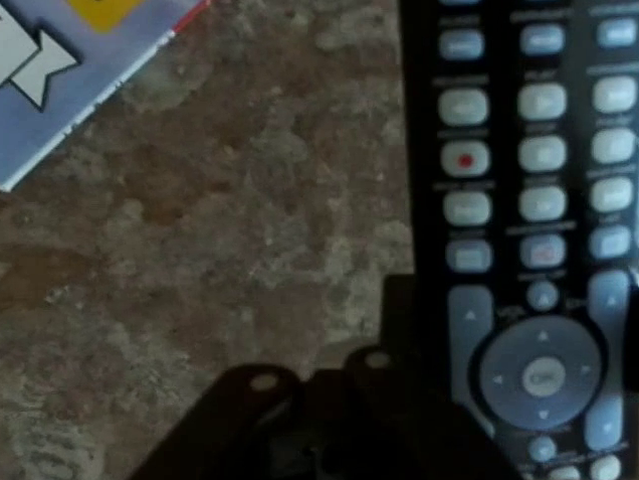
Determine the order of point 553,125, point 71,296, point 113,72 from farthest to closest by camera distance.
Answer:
point 71,296, point 113,72, point 553,125

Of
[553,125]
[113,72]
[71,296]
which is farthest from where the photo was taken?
[71,296]

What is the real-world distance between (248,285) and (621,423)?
0.10 meters

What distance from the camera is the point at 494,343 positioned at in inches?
5.65

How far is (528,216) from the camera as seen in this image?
0.446ft

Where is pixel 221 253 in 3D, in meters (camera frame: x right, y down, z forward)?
(-0.026, 0.003, 0.205)

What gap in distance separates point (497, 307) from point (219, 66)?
0.314ft

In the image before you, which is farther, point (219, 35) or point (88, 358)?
point (88, 358)

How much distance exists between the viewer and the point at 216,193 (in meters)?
0.20

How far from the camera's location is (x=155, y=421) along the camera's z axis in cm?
21.8

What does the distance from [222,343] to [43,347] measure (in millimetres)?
47

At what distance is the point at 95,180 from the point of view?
0.637 ft

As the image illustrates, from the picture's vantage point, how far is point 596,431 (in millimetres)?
150

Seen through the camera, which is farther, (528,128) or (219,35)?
(219,35)

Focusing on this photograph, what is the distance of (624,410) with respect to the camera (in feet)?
0.49

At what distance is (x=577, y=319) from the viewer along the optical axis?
142 millimetres

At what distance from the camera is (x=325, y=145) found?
19.9 centimetres

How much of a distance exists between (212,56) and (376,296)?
80 mm

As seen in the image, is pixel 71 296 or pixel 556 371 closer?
pixel 556 371

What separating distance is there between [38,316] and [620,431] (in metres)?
0.15

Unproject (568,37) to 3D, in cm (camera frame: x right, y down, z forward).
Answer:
(4.4, -3.6, 12.5)

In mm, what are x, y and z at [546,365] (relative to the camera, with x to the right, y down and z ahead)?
(46, 25, 145)
